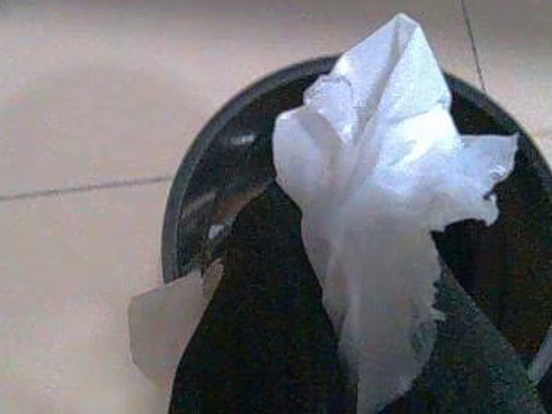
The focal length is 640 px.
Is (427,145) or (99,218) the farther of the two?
(99,218)

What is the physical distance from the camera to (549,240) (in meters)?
0.40

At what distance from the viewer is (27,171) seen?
25.65 inches

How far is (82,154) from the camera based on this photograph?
0.66m

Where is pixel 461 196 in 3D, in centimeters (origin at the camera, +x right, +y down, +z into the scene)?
(2.0, -0.1, 6.9)

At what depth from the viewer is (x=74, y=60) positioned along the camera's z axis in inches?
26.66

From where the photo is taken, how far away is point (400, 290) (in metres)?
0.07

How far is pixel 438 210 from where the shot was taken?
0.222 ft

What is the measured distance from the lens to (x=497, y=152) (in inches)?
2.94

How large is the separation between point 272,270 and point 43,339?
1.988ft

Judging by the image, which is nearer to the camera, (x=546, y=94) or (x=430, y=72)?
(x=430, y=72)

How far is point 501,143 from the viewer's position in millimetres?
77

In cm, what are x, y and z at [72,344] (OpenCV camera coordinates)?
(-19.6, 13.2, 61.6)

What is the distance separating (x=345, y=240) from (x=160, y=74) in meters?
0.63

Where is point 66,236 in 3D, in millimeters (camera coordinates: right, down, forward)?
(-211, 29, 638)

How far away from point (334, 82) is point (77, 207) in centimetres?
60.2

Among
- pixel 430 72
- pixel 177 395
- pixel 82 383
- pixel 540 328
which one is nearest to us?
pixel 177 395

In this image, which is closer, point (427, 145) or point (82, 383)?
point (427, 145)

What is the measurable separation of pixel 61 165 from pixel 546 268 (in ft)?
1.55

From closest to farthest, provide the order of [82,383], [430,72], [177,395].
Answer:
1. [177,395]
2. [430,72]
3. [82,383]

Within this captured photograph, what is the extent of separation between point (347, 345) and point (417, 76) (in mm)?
38

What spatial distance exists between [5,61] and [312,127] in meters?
0.69

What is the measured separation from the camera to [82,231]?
2.097ft
